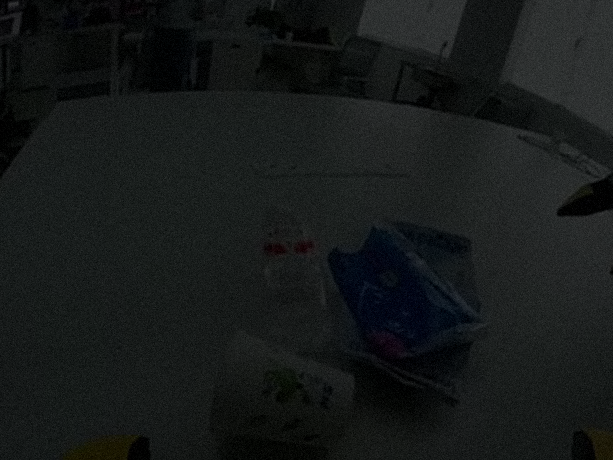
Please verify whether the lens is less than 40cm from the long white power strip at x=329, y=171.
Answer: No
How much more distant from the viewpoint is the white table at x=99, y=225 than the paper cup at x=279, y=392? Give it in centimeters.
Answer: 21.1
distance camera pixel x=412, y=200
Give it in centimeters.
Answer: 60.0
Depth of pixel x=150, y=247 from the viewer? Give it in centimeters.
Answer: 39.6
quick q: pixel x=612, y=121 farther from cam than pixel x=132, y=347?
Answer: Yes
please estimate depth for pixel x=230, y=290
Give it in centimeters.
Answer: 35.8
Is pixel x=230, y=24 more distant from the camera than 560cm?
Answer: No
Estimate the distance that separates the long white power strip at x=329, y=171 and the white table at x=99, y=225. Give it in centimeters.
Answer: 38.0
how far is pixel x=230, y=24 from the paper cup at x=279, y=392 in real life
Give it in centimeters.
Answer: 468.4
